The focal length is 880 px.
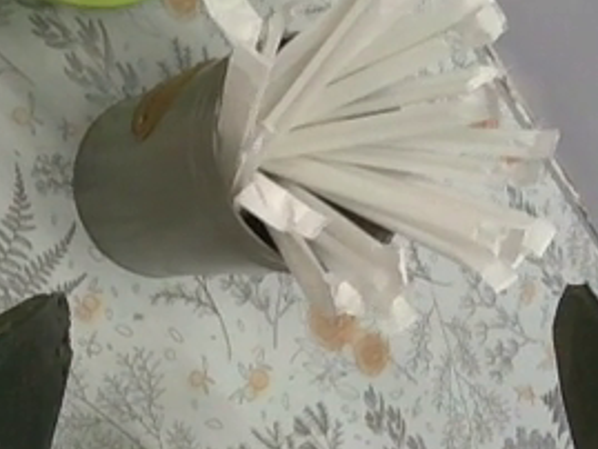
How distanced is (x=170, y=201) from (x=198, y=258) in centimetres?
3.7

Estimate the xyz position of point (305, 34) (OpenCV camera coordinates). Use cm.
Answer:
(0.3, -8.0, 36.4)

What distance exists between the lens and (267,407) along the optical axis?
0.537 meters

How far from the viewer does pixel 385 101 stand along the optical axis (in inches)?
15.54

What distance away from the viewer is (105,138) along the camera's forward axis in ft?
1.471

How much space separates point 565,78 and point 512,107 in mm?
47

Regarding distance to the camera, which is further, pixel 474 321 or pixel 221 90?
pixel 474 321

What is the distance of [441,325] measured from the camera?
0.621 meters

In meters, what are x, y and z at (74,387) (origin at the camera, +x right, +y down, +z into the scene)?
(-0.119, 0.087, 0.470)

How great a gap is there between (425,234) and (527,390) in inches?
13.17

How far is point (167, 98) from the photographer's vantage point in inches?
15.88

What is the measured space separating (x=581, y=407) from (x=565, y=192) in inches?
23.85

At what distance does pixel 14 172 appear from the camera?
1.502ft

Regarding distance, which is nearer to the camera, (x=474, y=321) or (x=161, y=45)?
(x=161, y=45)

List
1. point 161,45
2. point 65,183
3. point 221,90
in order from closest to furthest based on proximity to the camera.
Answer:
1. point 221,90
2. point 65,183
3. point 161,45

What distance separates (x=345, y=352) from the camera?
57.3cm

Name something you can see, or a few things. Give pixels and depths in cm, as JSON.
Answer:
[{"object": "grey straw holder", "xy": [154, 192], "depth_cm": 40.0}]

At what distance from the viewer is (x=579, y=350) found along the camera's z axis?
0.137 metres
